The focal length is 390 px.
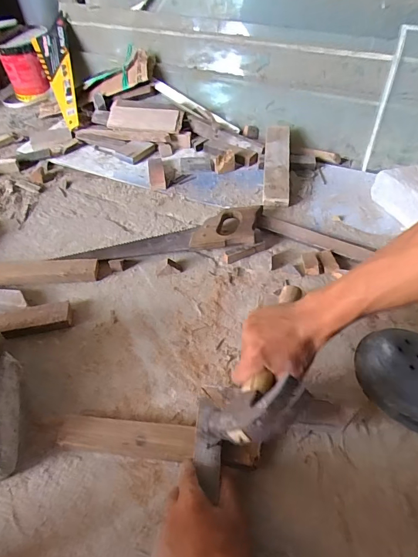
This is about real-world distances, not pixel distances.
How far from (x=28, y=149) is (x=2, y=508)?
762mm

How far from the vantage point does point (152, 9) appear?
944 mm

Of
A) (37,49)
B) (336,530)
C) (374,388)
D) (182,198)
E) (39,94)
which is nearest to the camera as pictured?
(336,530)

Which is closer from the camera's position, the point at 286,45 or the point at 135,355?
the point at 135,355

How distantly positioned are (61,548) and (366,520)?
32.8 cm

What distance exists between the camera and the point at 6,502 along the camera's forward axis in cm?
45.4

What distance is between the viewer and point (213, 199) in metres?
0.793

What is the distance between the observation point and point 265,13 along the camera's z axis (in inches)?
33.85

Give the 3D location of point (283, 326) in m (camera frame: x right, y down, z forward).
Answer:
(0.082, 0.052, 0.435)

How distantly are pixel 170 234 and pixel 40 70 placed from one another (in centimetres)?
69.2

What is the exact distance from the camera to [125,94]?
0.944 m

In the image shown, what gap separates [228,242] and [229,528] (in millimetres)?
427

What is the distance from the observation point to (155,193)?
81.5cm

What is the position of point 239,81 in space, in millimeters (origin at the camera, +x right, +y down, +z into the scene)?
(72, -463, 909)

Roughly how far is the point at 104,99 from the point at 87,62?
165 millimetres

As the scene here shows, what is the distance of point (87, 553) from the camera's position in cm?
42.5

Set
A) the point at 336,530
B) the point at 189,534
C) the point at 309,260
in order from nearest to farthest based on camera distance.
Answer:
the point at 189,534, the point at 336,530, the point at 309,260

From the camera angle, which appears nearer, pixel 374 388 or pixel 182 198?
pixel 374 388

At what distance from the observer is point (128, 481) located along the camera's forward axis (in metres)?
0.469

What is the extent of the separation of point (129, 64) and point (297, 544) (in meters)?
1.010

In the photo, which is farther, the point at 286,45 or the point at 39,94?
the point at 39,94

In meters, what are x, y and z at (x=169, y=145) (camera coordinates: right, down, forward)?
(-0.092, -0.310, 0.900)

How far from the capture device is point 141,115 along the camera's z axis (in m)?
0.915
